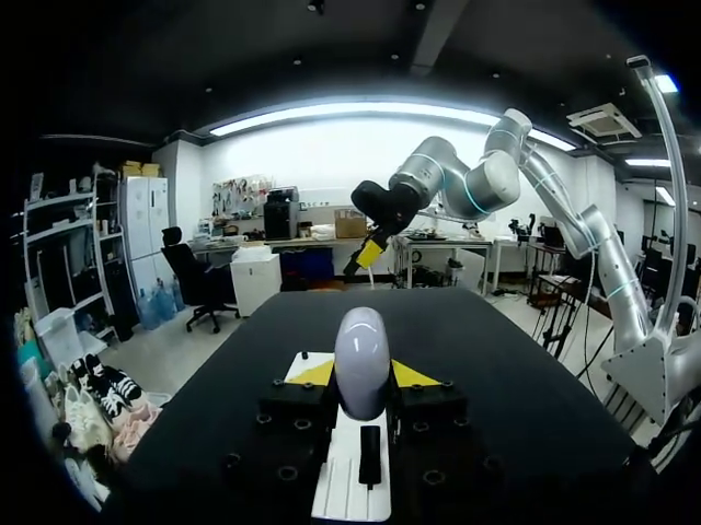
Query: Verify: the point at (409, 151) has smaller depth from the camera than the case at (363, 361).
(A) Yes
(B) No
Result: (B)
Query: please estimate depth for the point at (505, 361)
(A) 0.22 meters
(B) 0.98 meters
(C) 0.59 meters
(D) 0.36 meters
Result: (D)
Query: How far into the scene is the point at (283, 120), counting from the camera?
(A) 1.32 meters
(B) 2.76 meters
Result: (B)
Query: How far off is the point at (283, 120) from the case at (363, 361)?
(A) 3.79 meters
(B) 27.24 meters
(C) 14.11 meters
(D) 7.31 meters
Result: (A)
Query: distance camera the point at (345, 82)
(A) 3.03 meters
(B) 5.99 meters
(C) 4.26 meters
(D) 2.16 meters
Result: (D)
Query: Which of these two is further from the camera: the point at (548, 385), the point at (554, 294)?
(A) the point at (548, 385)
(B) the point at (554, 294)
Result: (B)
